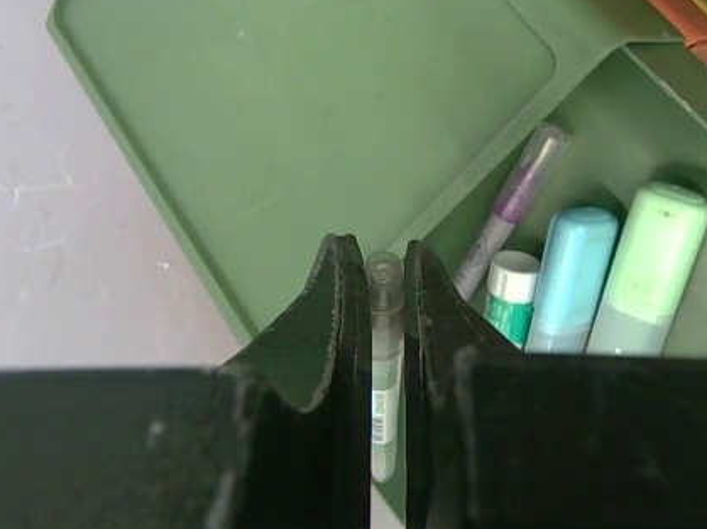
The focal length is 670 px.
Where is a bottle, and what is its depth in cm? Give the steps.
Location: (667, 222)
Endpoints: (614, 263), (685, 286)
Size in the image = sqrt((685 - 614)**2 + (286 - 263)**2) = 75 px
Actual size ~ 2.3 cm
Distance = focal length * actual size / size in the image = 670 * 2.3 / 75 = 20.5 cm
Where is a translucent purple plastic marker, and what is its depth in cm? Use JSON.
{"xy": [547, 144], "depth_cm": 23.3}
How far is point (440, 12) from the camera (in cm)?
18.3
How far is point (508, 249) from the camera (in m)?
0.26
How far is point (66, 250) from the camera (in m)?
0.37
